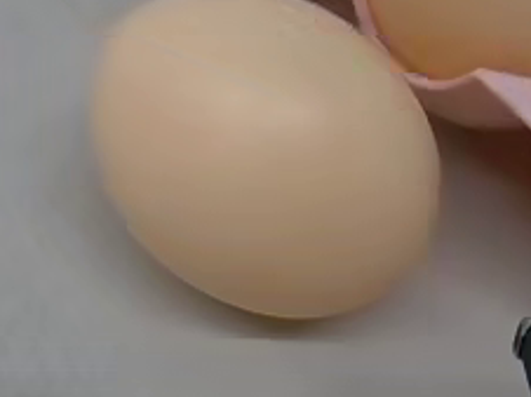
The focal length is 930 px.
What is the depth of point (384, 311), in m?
0.133
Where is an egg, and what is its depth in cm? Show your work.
Location: (264, 144)
Endpoints: (97, 152), (435, 152)
Apparent size = 435 - 97 = 338 px
Actual size ~ 4.4 cm
Depth = focal length * actual size / apparent size = 930 * 4.4 / 338 = 12.1 cm
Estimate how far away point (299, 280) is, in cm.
11.8
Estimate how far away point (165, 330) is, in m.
0.131
